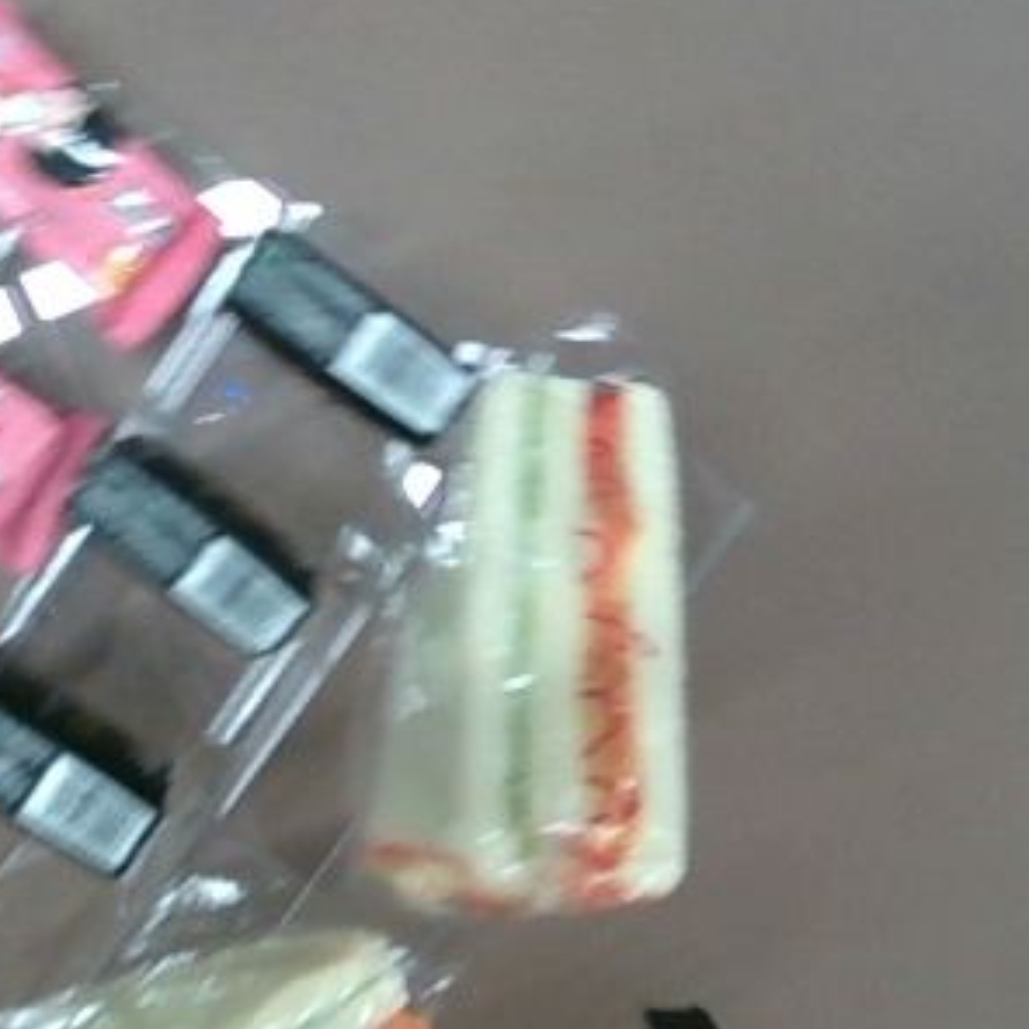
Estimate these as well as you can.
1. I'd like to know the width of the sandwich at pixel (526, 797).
7.0 centimetres
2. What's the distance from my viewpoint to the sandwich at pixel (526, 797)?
28.2 centimetres
